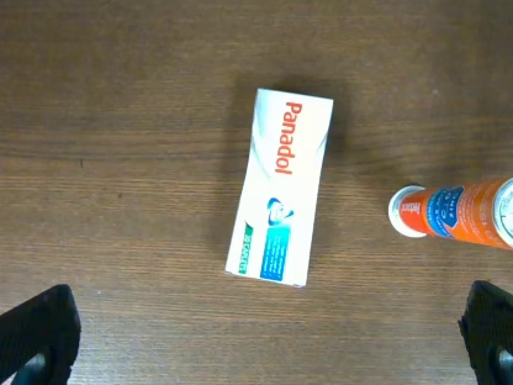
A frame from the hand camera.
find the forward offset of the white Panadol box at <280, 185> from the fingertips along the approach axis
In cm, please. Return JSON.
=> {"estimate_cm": 15.1}
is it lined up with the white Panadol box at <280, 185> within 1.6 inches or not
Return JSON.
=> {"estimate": false}
